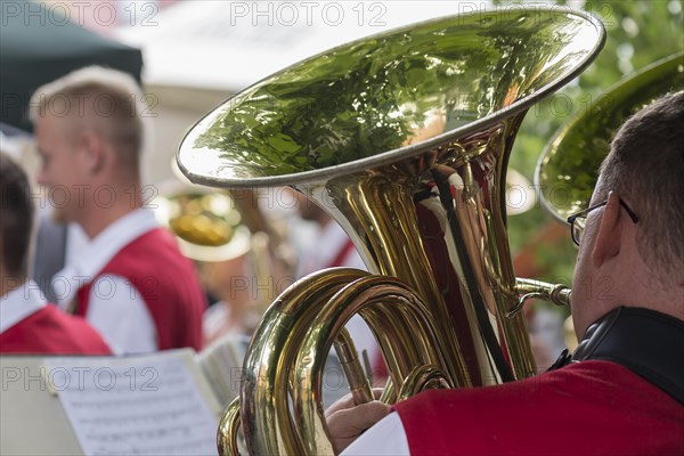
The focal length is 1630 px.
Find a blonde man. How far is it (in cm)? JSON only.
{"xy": [112, 216], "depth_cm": 263.5}
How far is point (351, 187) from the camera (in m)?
1.576
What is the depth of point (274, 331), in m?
1.499
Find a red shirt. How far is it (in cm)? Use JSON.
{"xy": [160, 287], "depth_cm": 251.6}
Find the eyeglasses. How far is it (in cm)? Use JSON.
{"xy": [583, 217], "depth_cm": 169.1}
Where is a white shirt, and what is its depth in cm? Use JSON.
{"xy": [110, 288], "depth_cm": 247.4}
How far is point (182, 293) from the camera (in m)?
2.558
